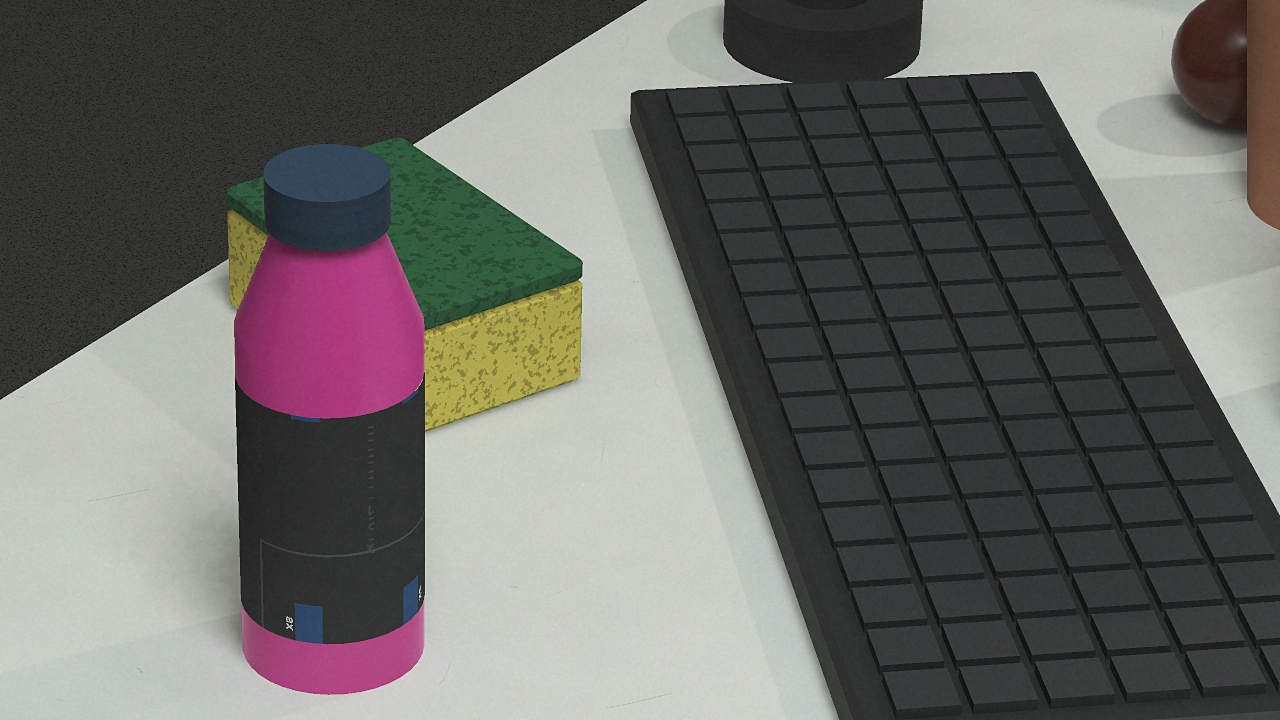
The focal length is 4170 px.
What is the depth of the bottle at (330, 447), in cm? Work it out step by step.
Physical size ≈ 13.8 cm
Opposite edges: (325, 144), (335, 694)
Apparent size = sqrt((335 - 325)^2 + (694 - 144)^2) = 550 px
Distance = focal length * physical size / apparent size = 4170 * 13.8 / 550 = 104.6 cm
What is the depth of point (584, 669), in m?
1.041
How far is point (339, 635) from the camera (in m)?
1.020
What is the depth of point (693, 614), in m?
1.064
